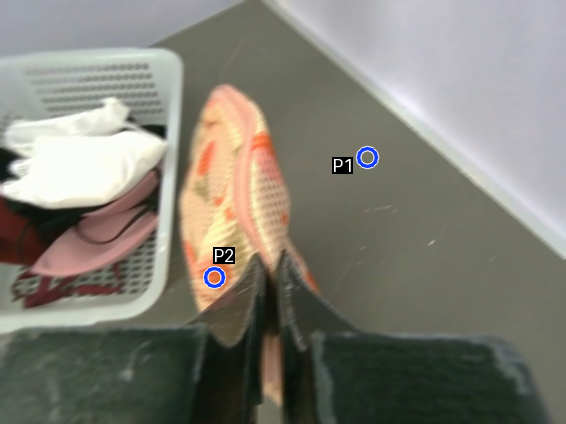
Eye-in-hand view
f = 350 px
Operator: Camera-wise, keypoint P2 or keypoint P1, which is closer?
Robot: Keypoint P2, by the look of it.
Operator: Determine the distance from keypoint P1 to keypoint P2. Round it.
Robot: It comes to 39 centimeters.
